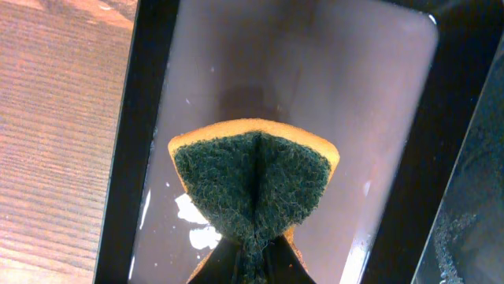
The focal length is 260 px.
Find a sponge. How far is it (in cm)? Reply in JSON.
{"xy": [256, 166], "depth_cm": 8.9}
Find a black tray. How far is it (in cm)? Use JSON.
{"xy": [469, 20], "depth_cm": 15.0}
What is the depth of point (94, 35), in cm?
16.3
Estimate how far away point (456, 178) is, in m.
0.19
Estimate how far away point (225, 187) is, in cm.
8.6
